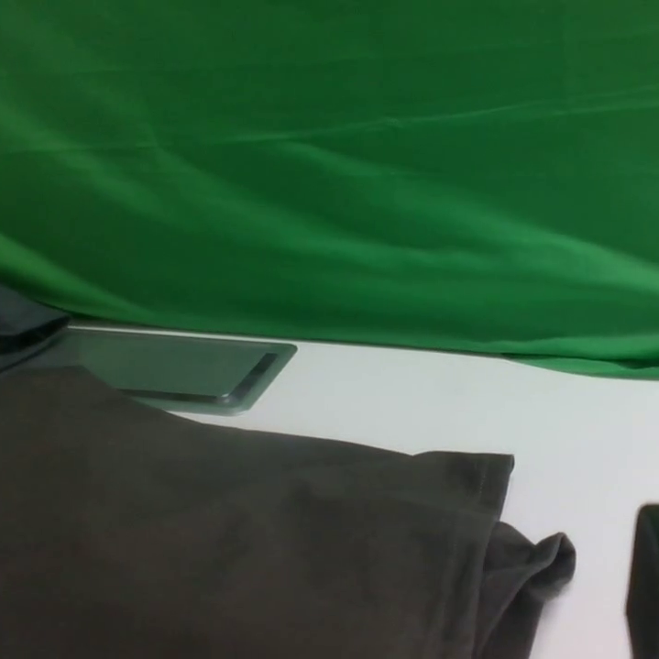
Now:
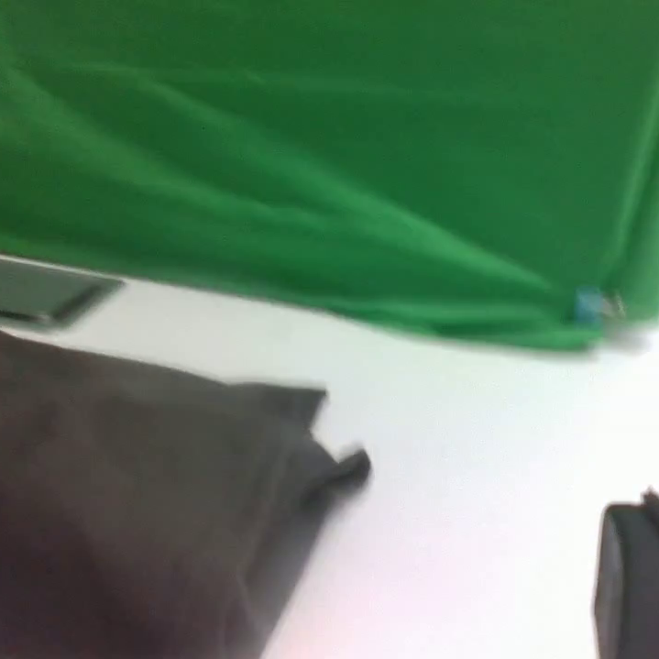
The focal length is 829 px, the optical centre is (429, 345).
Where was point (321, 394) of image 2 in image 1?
[507, 459]
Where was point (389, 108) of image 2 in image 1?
[546, 133]
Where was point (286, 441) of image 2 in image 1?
[479, 533]
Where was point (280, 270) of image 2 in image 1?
[446, 317]
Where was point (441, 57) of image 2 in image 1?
[598, 68]
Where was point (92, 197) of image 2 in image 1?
[255, 266]
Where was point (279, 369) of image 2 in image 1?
[459, 432]
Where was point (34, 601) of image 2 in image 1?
out of view
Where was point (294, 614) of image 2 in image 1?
out of view
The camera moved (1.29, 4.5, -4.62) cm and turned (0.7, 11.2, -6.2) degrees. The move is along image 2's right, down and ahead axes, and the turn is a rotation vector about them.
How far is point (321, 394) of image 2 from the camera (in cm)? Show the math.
In image 1: (507, 459)
Lens distortion: small
Corrected for the turn = (507, 459) rotated by (-0.7, -11.2, 6.2) degrees = (331, 469)
Disparity in y = 469 - 394 = 75 px
Pixels from centre = 469 - 345 = 124 px
Depth = (focal length · move down - pixels from centre · move ahead) / disparity = (829 · 4.5 - 124 · (-4.62)) / 75 = (3730.5 - (-572.88)) / 75 = 4303.38 / 75 = 57.4 cm
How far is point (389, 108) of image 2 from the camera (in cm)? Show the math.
In image 1: (546, 133)
Lens distortion: small
Corrected for the turn = (546, 133) rotated by (-0.7, -11.2, 6.2) degrees = (405, 151)
Disparity in y = 151 - 108 = 43 px
Pixels from centre = 151 - 345 = -194 px
Depth = (focal length · move down - pixels from centre · move ahead) / disparity = (829 · 4.5 - (-194) · (-4.62)) / 43 = (3730.5 - 896.28) / 43 = 2834.22 / 43 = 65.9 cm
